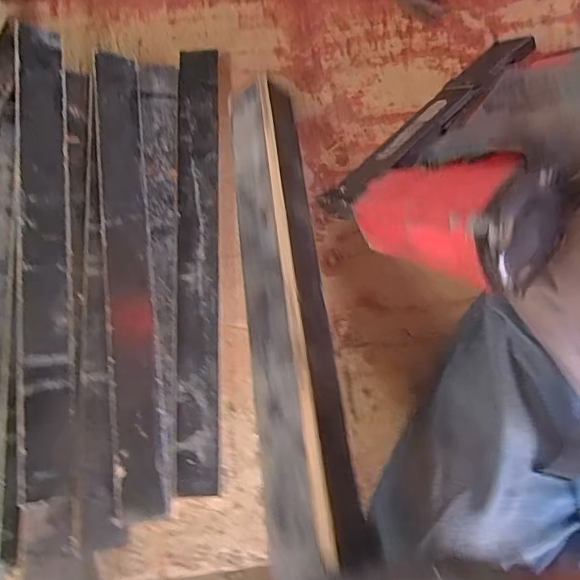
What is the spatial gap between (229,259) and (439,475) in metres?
0.30

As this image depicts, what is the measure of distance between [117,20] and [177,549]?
626 mm

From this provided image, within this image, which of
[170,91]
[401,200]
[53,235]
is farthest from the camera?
[170,91]

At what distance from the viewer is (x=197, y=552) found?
19.06 inches

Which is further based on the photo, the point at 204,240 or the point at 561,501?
the point at 204,240

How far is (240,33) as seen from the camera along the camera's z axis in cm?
58.9

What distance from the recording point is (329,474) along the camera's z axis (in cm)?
36.0

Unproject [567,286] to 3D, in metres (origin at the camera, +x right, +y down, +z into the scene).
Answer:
(0.222, -0.003, 0.391)

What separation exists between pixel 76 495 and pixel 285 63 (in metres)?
0.53

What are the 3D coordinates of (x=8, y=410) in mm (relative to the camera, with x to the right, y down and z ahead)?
(-273, 116, 451)

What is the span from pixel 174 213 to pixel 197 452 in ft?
0.84

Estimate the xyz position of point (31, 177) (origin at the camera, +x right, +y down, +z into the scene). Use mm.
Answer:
(-273, -118, 487)

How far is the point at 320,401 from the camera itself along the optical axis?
386 mm

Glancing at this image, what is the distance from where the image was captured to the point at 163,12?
58.4 centimetres

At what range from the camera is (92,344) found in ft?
1.55

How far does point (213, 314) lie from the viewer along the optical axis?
51.1 centimetres

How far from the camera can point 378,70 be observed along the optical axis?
0.59 meters

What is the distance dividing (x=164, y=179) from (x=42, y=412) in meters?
0.27

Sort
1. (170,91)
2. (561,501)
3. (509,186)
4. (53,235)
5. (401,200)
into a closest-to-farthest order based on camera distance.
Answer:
(509,186), (401,200), (561,501), (53,235), (170,91)

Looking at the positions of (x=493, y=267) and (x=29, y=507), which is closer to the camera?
(x=493, y=267)

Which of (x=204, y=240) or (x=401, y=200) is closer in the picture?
(x=401, y=200)

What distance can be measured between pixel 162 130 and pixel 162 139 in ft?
0.04

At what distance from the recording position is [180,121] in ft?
1.77
